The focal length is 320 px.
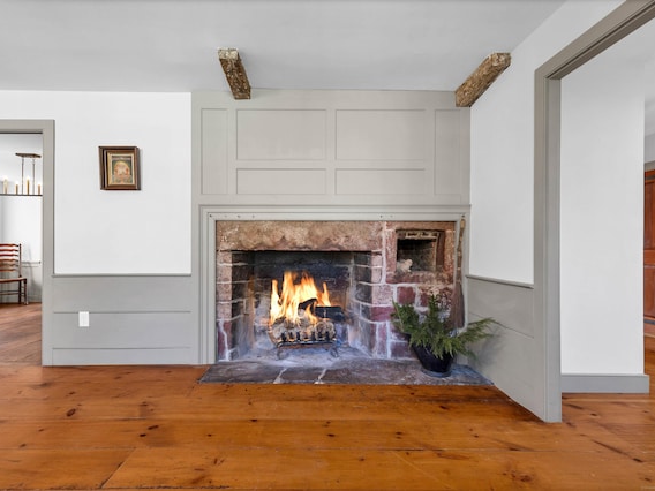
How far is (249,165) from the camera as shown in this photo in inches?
104

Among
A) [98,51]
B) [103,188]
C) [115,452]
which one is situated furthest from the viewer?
[103,188]

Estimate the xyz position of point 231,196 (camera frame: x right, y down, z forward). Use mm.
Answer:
(-809, -409, 2643)

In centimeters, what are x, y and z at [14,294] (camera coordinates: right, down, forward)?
(-559, 87, 546)

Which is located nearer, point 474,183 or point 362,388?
point 362,388

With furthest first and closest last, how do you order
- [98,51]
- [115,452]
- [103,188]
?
[103,188] > [98,51] > [115,452]

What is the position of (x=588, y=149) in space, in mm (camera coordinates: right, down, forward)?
(1749, -648, 2246)

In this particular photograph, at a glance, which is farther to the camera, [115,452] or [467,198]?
[467,198]

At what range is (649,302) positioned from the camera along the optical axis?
3889 mm

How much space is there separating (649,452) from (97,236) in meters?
3.77

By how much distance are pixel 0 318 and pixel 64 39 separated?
4311 millimetres

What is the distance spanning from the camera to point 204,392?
2.14 meters

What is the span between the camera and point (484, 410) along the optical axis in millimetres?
1990

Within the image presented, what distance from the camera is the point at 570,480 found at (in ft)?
4.67

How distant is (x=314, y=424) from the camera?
1785 mm

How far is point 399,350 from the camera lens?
2765 millimetres

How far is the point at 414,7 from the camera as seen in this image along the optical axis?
1.80 metres

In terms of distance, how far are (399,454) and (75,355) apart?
2.64 metres

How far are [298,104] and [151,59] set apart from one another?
1097 mm

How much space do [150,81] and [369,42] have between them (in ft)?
5.57

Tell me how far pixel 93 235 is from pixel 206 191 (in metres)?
1.01

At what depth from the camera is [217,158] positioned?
263cm

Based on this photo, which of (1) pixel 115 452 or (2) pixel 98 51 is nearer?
(1) pixel 115 452
